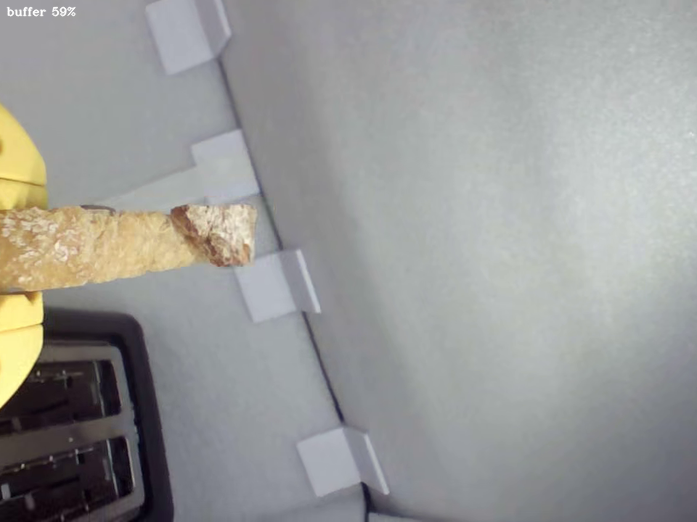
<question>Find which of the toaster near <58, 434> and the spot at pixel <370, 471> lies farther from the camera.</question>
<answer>The spot at pixel <370, 471></answer>
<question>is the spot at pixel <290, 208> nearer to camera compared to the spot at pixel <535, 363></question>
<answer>No</answer>
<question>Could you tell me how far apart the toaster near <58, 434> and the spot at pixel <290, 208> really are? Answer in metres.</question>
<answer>0.293 m</answer>
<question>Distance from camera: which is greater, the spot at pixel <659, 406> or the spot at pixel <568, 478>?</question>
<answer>The spot at pixel <568, 478></answer>
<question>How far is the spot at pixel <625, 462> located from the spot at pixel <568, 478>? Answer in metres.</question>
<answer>0.056 m</answer>
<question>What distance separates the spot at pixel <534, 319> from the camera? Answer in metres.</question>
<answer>0.411 m</answer>
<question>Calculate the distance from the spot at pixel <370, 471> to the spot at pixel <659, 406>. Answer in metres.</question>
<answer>0.363 m</answer>
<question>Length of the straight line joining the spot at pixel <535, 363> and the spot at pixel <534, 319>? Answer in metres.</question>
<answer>0.038 m</answer>
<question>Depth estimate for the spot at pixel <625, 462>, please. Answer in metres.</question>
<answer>0.411 m</answer>
